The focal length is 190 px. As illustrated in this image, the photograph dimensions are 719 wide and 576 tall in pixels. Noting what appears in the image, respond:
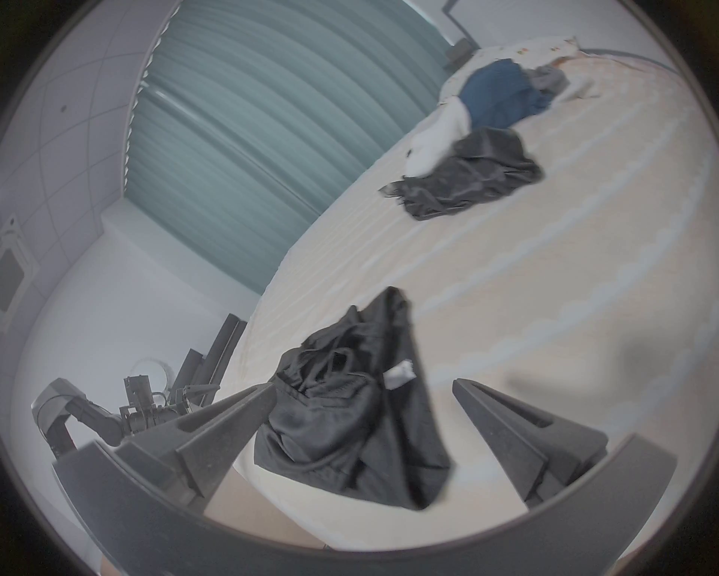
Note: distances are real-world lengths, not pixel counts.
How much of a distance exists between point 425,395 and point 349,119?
1.641 metres

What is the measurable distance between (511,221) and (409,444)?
0.232 metres

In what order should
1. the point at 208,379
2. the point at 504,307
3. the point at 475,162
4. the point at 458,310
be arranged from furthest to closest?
the point at 208,379, the point at 475,162, the point at 458,310, the point at 504,307

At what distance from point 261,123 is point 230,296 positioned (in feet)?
6.695

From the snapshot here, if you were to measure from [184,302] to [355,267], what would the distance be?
2.780 meters

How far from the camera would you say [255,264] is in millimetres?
2212

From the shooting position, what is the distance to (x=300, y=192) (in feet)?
5.139

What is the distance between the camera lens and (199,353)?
1.766m

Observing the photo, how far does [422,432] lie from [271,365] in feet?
1.398

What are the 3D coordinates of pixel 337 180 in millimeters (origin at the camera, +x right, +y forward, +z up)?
(-177, 1475, 892)

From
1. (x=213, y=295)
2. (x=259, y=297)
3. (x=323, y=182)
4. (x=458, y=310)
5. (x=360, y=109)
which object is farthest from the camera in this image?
(x=259, y=297)

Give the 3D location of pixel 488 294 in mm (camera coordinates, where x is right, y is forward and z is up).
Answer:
(116, 154, -6)

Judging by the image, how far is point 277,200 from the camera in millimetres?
1623

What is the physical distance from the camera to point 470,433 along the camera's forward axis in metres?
0.104

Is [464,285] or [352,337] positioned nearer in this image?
[464,285]

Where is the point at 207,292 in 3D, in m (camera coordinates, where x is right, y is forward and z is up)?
(-1.917, 2.072, -0.048)

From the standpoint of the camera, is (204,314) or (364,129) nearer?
(364,129)

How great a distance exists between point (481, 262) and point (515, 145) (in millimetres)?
157

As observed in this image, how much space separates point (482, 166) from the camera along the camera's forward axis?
0.191 metres

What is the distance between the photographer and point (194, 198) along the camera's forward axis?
157.5 centimetres

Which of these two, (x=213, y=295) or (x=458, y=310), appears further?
(x=213, y=295)

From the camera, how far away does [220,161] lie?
4.352ft

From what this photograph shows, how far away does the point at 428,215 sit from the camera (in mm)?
286
